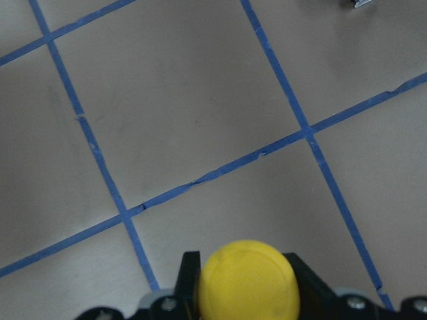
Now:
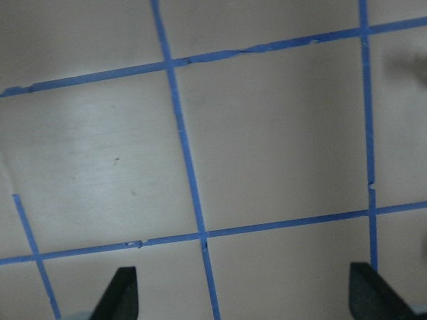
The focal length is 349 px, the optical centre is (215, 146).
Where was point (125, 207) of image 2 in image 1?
out of view
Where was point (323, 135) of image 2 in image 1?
[307, 247]
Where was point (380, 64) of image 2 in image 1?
[337, 158]
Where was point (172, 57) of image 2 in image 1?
[127, 208]
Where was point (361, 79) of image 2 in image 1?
[324, 178]
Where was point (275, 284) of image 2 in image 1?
out of view
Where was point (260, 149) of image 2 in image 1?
hidden
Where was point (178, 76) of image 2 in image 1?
[137, 225]
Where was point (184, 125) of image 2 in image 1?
[155, 276]
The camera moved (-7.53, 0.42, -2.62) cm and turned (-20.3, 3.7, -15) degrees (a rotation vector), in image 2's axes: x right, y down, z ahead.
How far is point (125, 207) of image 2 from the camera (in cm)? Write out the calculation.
In image 1: out of view, so can't triangulate
Estimated depth ≈ 48.9 cm
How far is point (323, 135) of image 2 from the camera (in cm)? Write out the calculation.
In image 1: (307, 247)
Lens distortion: small
Corrected for the turn = (307, 247) rotated by (20.3, -3.7, 15) degrees = (268, 138)
Parallax in x = 268 − 323 = -55 px
Pixels from centre = 268 − 215 = 53 px
Depth = (focal length × move right − pixels from centre × move ahead) / parallax = (349 × (-7.53) − 53 × (-2.62)) / (-55) = (-2627.97 − (-138.86)) / (-55) = -2489.11 / (-55) = 45.3 cm
